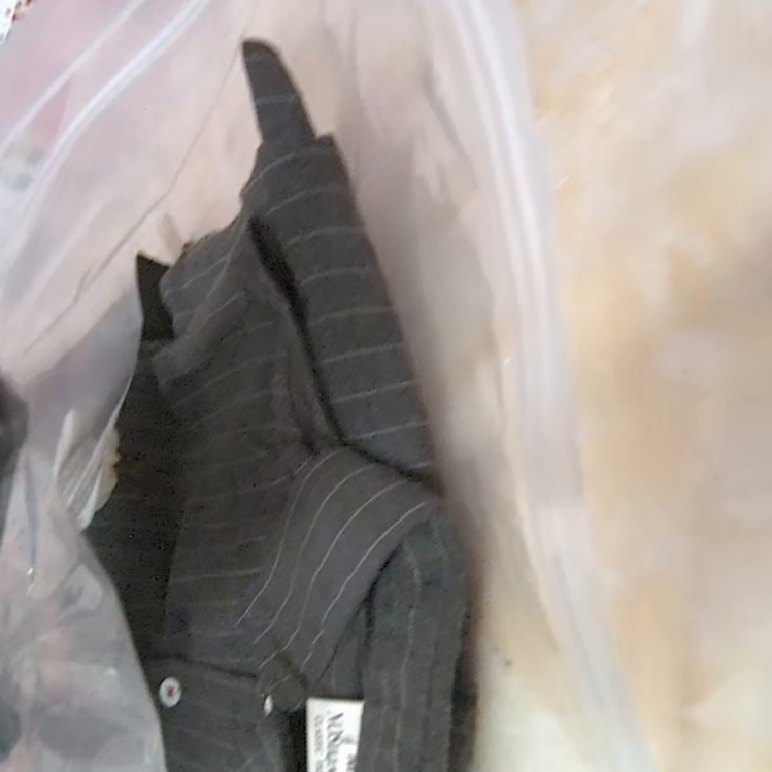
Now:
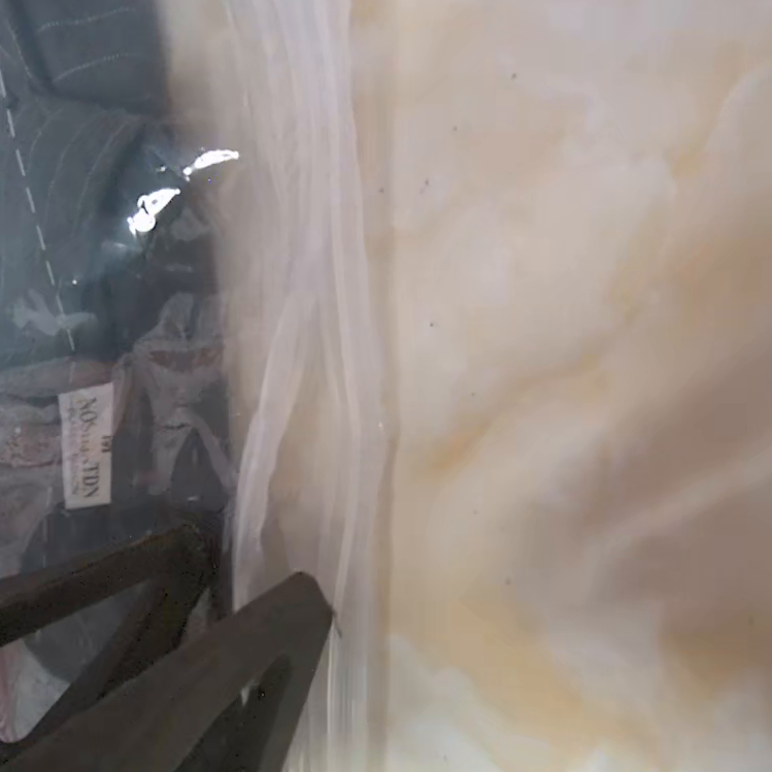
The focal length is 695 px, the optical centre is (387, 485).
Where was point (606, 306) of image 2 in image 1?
out of view
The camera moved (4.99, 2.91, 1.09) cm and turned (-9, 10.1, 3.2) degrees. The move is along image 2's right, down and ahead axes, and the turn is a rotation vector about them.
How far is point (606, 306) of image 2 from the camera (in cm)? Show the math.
Same point in image 1: out of view, so can't triangulate
Depth by eye: about 13.1 cm
